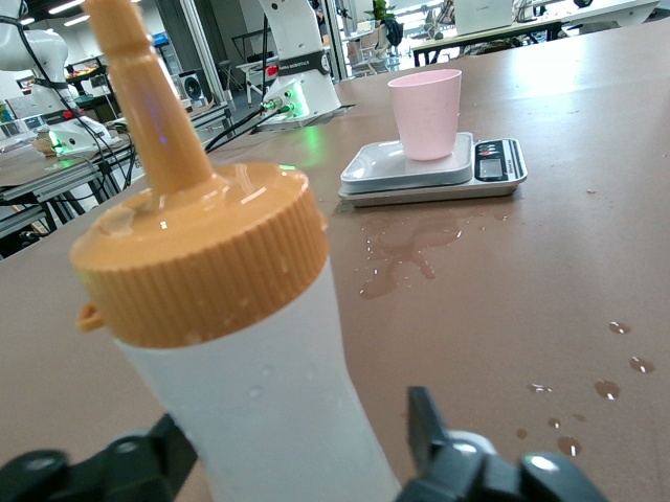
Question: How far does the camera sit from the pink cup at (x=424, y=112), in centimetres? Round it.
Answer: The camera is 42 cm from the pink cup at (x=424, y=112).

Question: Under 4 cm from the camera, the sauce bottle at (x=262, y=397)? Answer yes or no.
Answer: No

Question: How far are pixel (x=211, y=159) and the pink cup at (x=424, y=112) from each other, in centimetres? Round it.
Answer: I'd say 57 cm.

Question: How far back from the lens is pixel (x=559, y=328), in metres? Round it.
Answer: 0.25 m from the camera.

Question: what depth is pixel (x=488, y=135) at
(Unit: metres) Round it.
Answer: Approximately 0.62 m.

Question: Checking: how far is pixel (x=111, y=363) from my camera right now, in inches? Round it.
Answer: Around 12 in.

